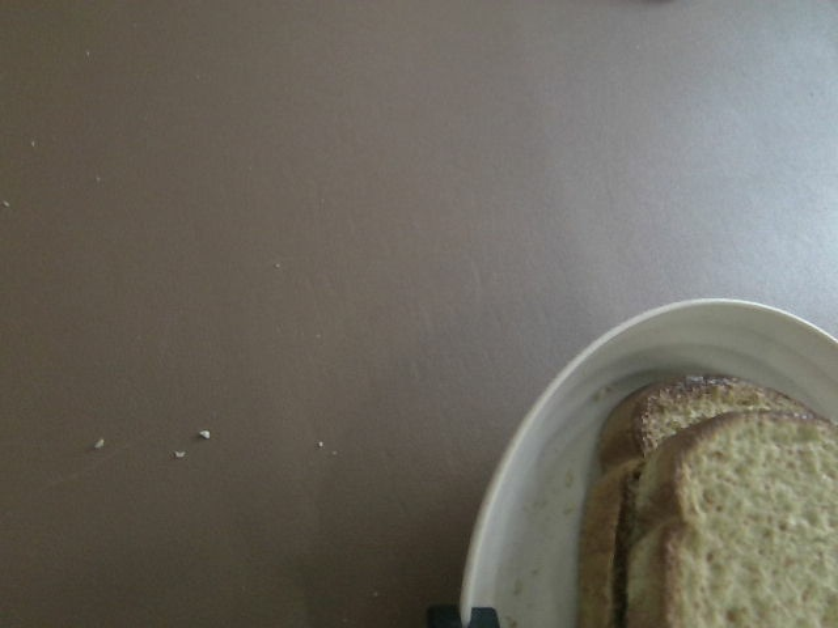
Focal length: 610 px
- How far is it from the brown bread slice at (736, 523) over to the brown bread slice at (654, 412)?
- 4cm
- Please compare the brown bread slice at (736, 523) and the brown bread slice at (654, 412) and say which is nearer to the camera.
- the brown bread slice at (736, 523)
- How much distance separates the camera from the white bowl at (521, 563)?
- 18cm
